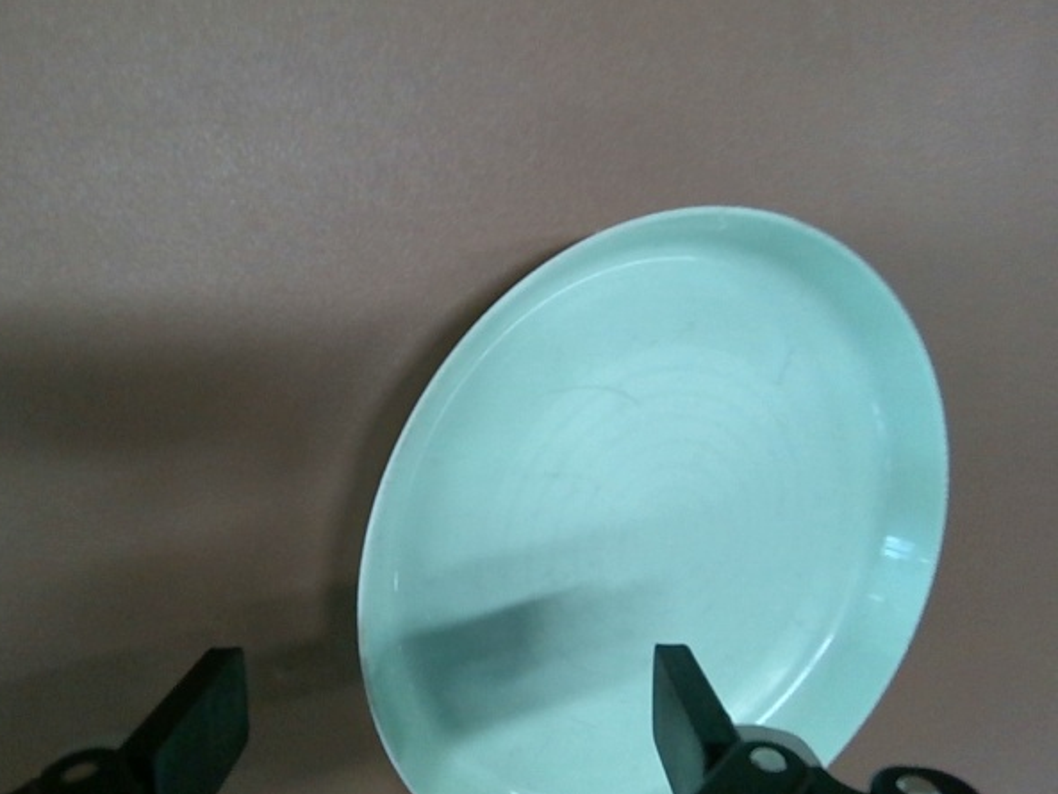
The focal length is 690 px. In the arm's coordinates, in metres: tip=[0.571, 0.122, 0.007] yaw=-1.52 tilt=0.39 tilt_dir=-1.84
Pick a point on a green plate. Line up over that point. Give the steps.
Green plate: pixel (684, 441)
Going straight down, the gripper lands at: (434, 636)
Error right in the image ≈ 0.075 m
Error up in the image ≈ 0.042 m
Image right, in the arm's axes = (cos(yaw), sin(yaw)) = (cos(-1.52), sin(-1.52)) = (0.051, -0.999)
Image up, in the arm's axes = (-sin(yaw), cos(yaw)) = (0.999, 0.051)
Move = error right × image right + error up × image up = 0.075 × (0.051, -0.999) + 0.042 × (0.999, 0.051) = (0.046, -0.073) m
Target = tip + move = (0.571, 0.122) + (0.046, -0.073) = (0.617, 0.049) m
Distance to move = √(0.046² + (-0.073)²) = 0.086 m
Lined up before moving (within 0.02 m)? 0.086 ≥ 0.02, so no
